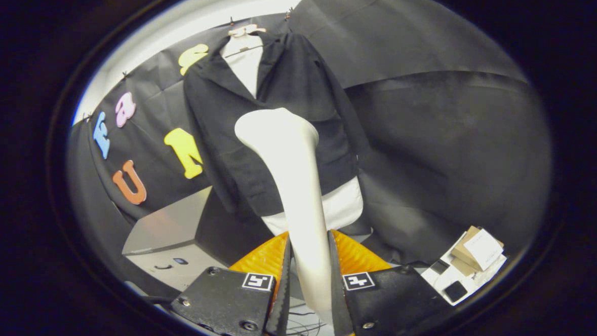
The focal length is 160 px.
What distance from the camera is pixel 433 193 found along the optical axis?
1.627 ft

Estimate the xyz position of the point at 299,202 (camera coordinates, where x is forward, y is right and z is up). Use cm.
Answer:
(13.0, 0.1, -3.2)

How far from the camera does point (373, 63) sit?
407mm

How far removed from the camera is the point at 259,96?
398mm

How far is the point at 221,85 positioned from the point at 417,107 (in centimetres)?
59.9

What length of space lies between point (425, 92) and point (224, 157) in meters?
0.651

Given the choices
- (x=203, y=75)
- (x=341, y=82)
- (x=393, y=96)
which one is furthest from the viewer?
(x=341, y=82)

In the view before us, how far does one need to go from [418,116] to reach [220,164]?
671 millimetres

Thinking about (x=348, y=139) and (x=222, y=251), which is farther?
(x=348, y=139)

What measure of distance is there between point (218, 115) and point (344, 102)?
1.247 feet

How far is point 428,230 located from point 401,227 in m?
0.184

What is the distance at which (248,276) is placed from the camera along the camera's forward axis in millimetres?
65

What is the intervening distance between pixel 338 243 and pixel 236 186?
0.475 meters

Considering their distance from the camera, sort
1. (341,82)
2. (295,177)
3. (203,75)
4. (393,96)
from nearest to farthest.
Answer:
(295,177) → (203,75) → (393,96) → (341,82)

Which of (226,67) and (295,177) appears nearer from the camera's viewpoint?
(295,177)

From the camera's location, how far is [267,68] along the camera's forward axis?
0.371m

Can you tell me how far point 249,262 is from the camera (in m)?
0.087

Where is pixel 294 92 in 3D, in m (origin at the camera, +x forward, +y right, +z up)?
(0.421, -0.016, 0.245)

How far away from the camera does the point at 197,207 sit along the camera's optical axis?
444mm

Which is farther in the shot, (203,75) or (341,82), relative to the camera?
(341,82)

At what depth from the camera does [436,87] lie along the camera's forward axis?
0.939 feet

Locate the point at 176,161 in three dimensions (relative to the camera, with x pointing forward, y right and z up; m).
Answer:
(0.731, -0.698, 0.041)

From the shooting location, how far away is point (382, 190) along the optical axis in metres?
0.767
